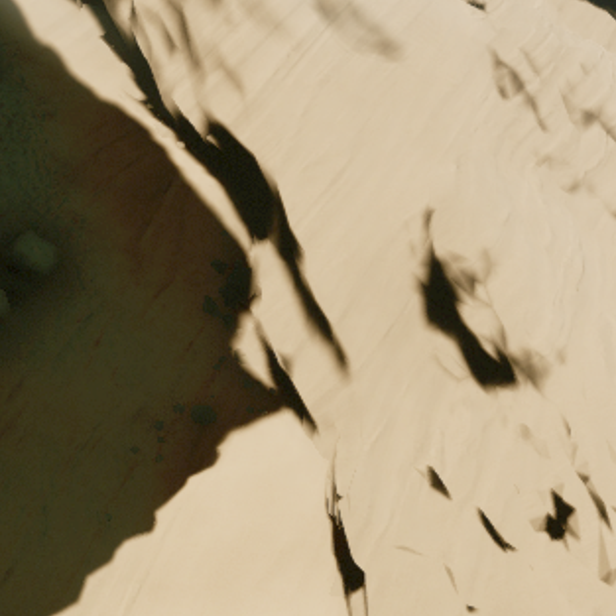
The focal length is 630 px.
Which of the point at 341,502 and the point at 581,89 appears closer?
the point at 341,502

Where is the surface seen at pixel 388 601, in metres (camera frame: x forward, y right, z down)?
(18.75, 2.49, 8.46)

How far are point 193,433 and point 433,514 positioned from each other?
8.32 metres

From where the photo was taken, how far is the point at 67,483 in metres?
19.5

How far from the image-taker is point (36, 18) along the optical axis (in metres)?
26.4

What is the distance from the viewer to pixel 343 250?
23187 millimetres

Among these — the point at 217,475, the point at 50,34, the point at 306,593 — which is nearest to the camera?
the point at 306,593

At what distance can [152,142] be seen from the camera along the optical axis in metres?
26.2

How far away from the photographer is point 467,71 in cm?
2515

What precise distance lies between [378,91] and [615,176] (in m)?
10.9

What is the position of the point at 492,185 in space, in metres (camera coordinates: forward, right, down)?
(22.79, 7.06, -4.66)

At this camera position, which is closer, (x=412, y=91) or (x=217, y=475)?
(x=217, y=475)

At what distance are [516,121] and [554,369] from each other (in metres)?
11.1

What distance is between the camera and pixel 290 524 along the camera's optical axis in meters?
20.6

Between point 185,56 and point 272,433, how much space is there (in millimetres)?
15159

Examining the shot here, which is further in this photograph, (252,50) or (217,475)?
(252,50)

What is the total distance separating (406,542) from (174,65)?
1990 centimetres

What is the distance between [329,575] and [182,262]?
1192 centimetres

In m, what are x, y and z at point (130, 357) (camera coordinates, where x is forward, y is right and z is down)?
(21.96, -5.44, 1.49)

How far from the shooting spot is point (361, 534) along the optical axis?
19.2 m

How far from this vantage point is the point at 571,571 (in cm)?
1806

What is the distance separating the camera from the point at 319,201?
2340cm

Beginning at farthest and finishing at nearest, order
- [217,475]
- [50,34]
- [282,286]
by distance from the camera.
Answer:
[50,34], [282,286], [217,475]
